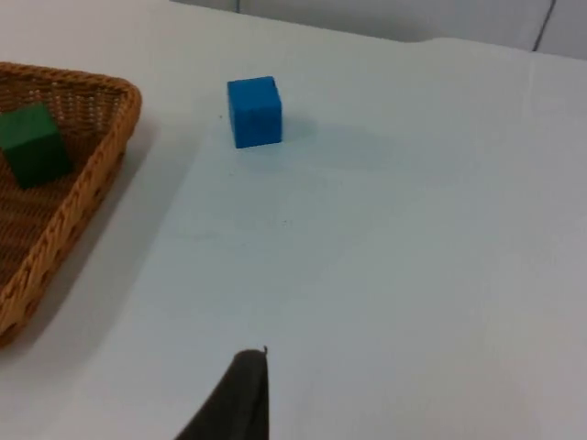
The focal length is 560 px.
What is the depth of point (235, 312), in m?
0.452
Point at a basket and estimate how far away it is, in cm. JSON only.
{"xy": [94, 109], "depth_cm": 56.0}
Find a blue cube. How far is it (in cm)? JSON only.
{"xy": [253, 98], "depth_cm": 55.4}
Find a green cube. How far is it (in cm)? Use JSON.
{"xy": [31, 142], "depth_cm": 49.4}
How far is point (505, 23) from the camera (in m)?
0.705
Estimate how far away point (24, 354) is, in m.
0.428
